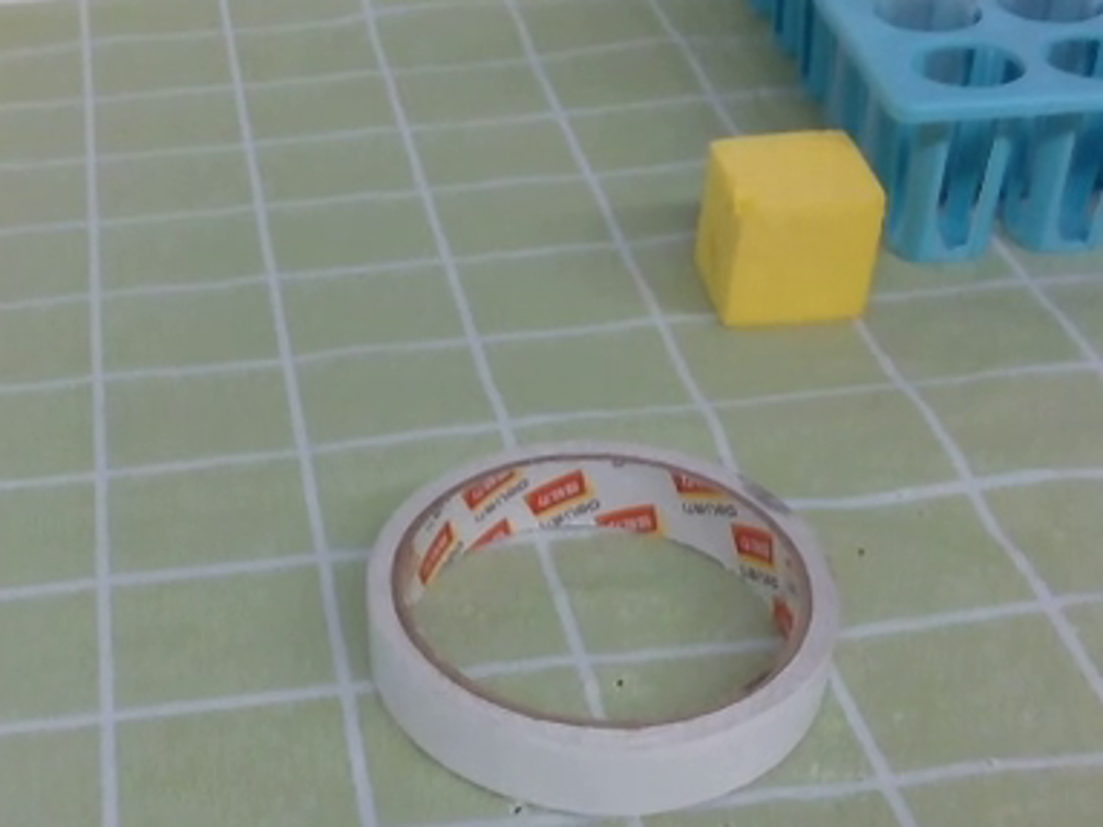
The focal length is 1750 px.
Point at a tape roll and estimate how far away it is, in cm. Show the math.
Position in the image: (519, 753)
Edges: (370, 629), (836, 629)
Apparent size = 836 - 370 = 466 px
True size ≈ 9.4 cm
Distance = focal length · true size / apparent size = 1750 · 9.4 / 466 = 35.3 cm
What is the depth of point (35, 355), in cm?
48.2
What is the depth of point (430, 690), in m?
0.346
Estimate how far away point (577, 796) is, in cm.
33.8
